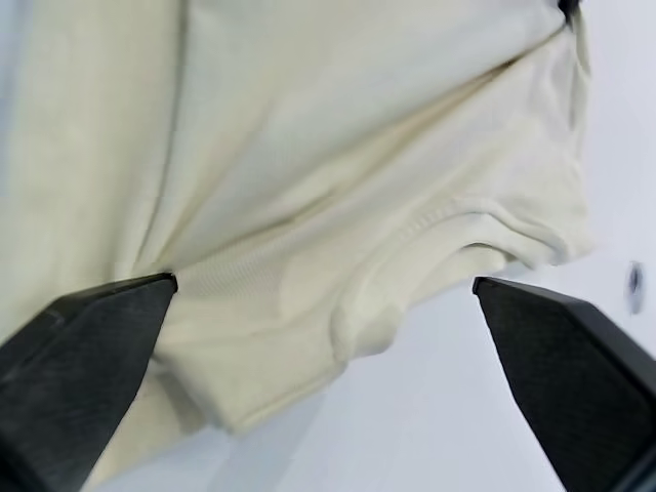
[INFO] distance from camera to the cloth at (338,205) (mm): 116
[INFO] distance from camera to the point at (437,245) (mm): 145
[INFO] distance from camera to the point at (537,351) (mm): 71
